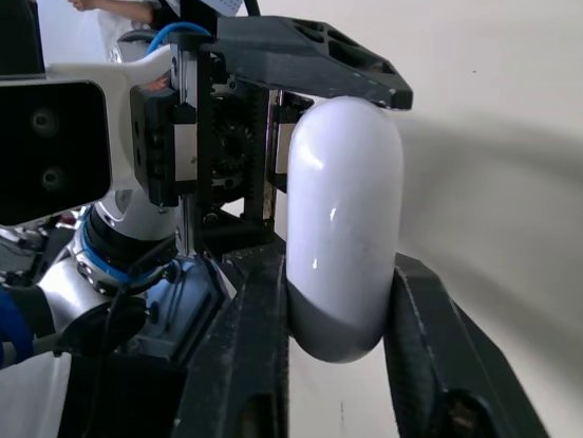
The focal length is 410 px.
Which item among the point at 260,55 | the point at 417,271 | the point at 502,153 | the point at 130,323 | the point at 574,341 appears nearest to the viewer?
the point at 417,271

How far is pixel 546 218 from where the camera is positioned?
166 millimetres

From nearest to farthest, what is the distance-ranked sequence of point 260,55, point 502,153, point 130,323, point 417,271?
point 417,271, point 260,55, point 502,153, point 130,323

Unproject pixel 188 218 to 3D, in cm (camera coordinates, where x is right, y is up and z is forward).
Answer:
(-3.6, 0.0, 14.4)

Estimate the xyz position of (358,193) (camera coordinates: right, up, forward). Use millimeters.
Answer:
(11, 4, 70)

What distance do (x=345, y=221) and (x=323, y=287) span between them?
1.2 cm

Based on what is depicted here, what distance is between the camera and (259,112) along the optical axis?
0.464 ft

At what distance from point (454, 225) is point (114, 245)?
0.210 m

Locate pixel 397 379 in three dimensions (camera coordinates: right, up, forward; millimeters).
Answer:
(19, -29, 73)

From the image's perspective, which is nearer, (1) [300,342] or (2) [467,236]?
(1) [300,342]

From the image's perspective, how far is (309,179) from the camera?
0.073 m

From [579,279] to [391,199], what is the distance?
12.0cm

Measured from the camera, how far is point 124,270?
11.17 inches

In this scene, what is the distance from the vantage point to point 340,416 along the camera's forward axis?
21.7 cm

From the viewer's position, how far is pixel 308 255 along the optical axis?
0.074m

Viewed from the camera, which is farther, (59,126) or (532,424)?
(59,126)

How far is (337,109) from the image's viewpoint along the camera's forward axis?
0.240 feet

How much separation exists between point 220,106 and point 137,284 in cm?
20.0

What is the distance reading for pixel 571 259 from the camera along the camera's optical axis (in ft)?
0.504

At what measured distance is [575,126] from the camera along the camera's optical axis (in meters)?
0.169

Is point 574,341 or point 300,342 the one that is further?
point 574,341

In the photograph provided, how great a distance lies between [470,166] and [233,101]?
0.126 m

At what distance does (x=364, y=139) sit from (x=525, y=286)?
0.131 metres
